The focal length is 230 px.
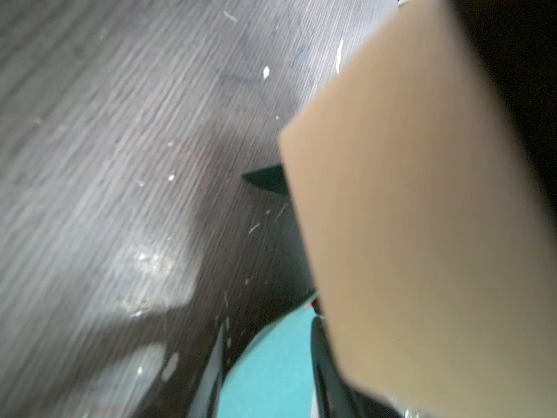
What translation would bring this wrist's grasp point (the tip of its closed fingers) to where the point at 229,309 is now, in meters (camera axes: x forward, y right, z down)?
(0.011, -0.016, -0.004)

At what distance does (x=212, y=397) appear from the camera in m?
0.08

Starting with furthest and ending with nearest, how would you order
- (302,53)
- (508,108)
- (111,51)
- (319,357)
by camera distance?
(302,53)
(319,357)
(111,51)
(508,108)

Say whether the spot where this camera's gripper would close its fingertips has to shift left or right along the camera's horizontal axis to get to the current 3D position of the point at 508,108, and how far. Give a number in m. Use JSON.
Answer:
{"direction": "right", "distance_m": 0.040}

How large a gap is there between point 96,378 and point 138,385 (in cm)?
1.4

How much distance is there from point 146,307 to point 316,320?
2.47 inches

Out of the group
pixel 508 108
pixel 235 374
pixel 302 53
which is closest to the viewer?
pixel 508 108

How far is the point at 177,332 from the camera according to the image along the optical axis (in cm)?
8.7

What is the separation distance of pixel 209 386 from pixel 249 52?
13.4 centimetres

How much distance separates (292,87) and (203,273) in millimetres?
115

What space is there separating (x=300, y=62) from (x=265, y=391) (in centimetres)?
18.0

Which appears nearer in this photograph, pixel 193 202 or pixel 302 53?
pixel 193 202

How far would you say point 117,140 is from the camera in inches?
2.66

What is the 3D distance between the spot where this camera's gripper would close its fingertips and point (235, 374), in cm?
2.9

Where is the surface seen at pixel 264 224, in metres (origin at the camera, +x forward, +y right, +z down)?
(0.126, -0.008, 0.008)

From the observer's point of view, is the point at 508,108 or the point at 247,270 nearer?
the point at 508,108

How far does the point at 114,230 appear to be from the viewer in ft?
0.22

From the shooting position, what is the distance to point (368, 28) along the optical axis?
259 mm

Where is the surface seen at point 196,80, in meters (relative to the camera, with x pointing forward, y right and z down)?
(0.089, -0.033, -0.047)

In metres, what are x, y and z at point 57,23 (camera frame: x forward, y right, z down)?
(0.055, -0.057, -0.045)

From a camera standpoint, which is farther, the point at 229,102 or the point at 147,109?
the point at 229,102

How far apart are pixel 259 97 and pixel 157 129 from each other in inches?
2.37

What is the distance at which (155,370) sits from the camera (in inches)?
3.15

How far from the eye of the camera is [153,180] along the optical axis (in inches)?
3.03

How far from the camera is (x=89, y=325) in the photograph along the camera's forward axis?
64mm

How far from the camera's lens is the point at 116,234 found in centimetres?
6.8

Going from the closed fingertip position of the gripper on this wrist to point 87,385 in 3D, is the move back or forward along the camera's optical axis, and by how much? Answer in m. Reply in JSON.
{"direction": "back", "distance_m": 0.032}
